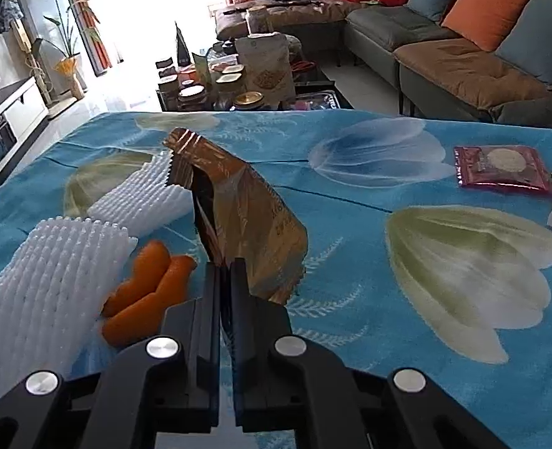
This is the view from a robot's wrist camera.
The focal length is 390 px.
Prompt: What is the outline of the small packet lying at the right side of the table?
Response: The packet is roughly rectangular.

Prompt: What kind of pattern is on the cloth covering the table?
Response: The cloth has a pattern of large petal or leaf shapes.

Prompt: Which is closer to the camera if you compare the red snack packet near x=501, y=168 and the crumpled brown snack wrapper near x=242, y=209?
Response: Looks like the crumpled brown snack wrapper.

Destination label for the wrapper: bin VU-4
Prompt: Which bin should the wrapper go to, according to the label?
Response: The wrapper should go to bin VU-4.

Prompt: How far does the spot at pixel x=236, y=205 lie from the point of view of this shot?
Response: 132 millimeters.

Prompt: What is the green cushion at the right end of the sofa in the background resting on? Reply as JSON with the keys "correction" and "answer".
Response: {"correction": "The bright cushion on the sofa is orange, not green.", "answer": "It rests on the sofa seat, against the back."}

